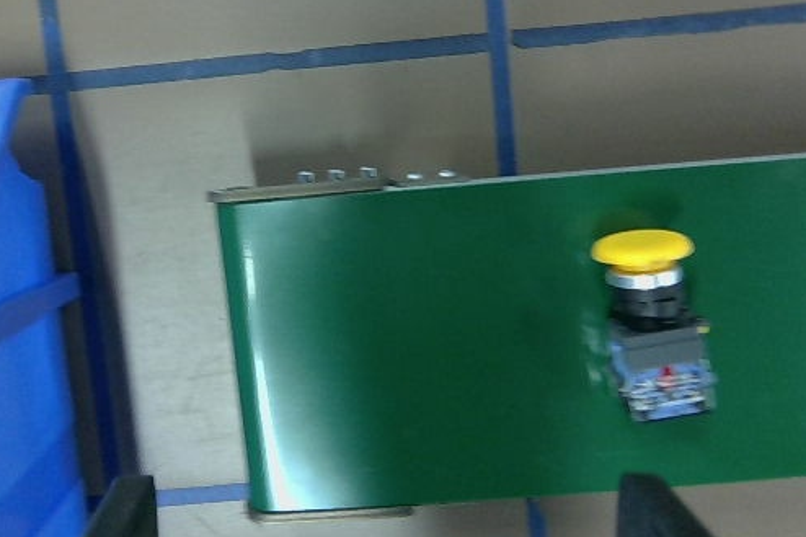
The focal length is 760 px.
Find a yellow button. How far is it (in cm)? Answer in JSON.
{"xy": [633, 252], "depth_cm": 33.2}
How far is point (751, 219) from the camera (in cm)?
34.4
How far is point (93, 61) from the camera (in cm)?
41.0
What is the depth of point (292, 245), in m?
0.348
